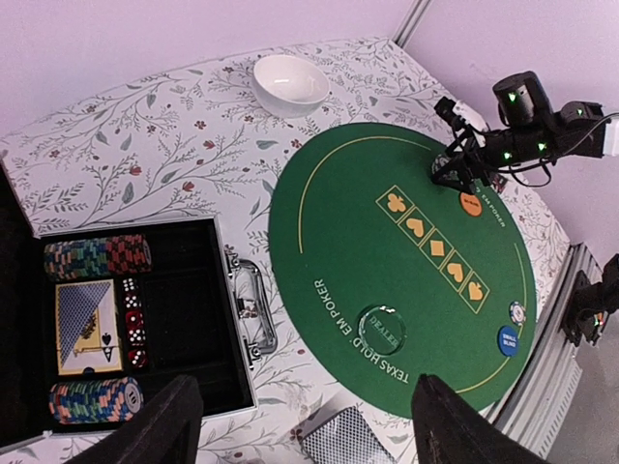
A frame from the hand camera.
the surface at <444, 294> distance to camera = 423mm
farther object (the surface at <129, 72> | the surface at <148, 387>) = The surface at <129, 72>
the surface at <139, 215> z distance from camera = 350mm
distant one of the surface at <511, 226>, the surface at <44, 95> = The surface at <511, 226>
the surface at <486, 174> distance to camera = 448mm
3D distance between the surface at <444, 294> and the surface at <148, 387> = 379mm
